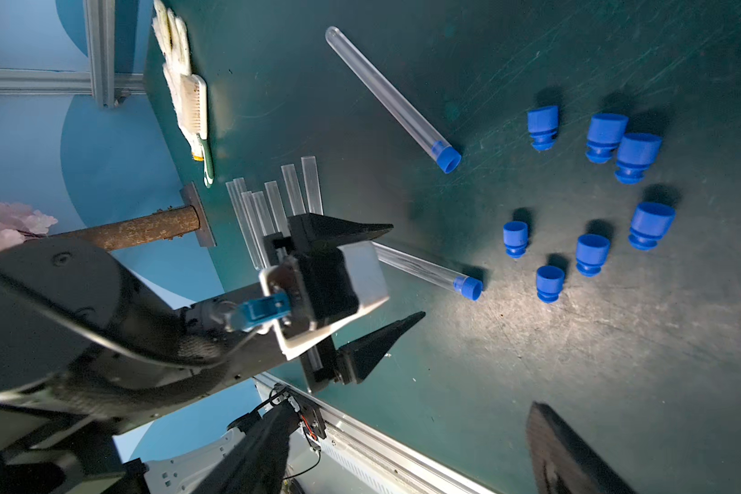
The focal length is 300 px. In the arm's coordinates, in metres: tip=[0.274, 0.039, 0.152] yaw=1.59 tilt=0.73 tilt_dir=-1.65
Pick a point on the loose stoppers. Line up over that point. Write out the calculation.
Loose stoppers: pixel (592, 254)
Spot straight below the gripper: (551, 273)
Gap right in the image: about 0.019 m
Gap up in the image: about 0.019 m
Image right, in the arm's axes = (cos(yaw), sin(yaw)) = (cos(1.59), sin(1.59)) = (-0.019, 1.000)
Image up, in the arm's axes = (-sin(yaw), cos(yaw)) = (-1.000, -0.019)
Move = gap right * image right + gap up * image up = 0.019 * (-0.019, 1.000) + 0.019 * (-1.000, -0.019) = (-0.019, 0.019) m
Goal = tip + move = (0.274, 0.039) + (-0.019, 0.019) = (0.255, 0.058) m
Length of the move = sqrt((-0.019)^2 + 0.019^2) = 0.027 m
Lined up before moving (within 0.02 m)? 0.027 >= 0.02, so no
